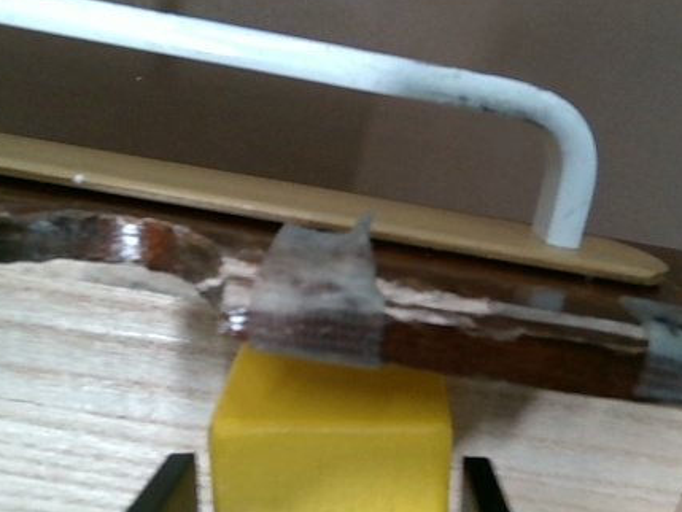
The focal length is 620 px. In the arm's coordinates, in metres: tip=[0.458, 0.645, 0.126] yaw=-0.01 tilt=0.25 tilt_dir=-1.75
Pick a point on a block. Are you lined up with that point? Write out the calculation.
Block: pixel (331, 500)
Where the gripper would land: (333, 485)
Gap right in the image: about 0.003 m
Gap up in the image: about 0.024 m, after correcting for the viewing angle (in raw pixels, the point is below the landing spot)
Image right, in the arm's axes = (cos(yaw), sin(yaw)) = (cos(-0.01), sin(-0.01)) = (1.000, -0.010)
Image up, in the arm's axes = (-sin(yaw), cos(yaw)) = (0.010, 1.000)
Move = gap right * image right + gap up * image up = 0.003 * (1.000, -0.010) + 0.024 * (0.010, 1.000) = (0.003, 0.024) m
New position = tip + move = (0.458, 0.645) + (0.003, 0.024) = (0.461, 0.669) m
Length of the move = sqrt(0.003^2 + 0.024^2) = 0.024 m
Lined up (within 0.02 m)? 0.024 >= 0.02, so no
